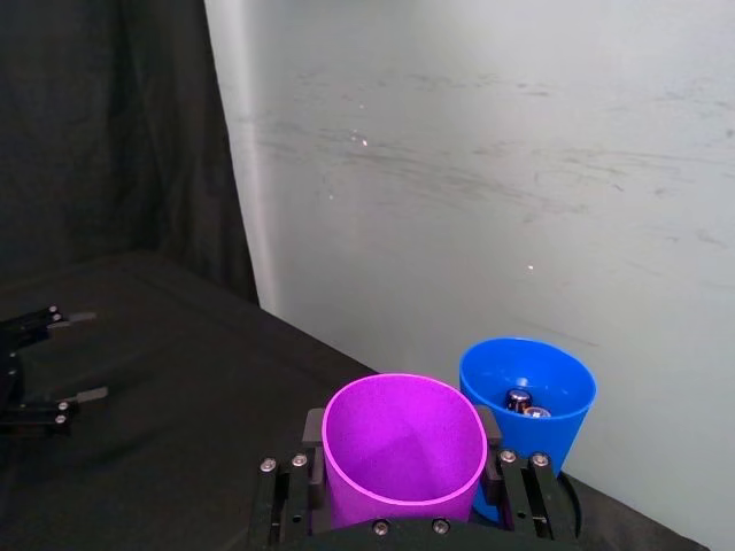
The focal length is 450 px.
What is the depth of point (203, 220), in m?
0.955
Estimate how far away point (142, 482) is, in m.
0.365
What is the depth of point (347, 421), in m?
0.163
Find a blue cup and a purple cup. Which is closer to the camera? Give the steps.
Blue cup: at (496, 366), depth ~ 24.4 cm
Purple cup: at (402, 435), depth ~ 17.0 cm
Depths: 17.0 < 24.4
Closer to the camera: purple cup
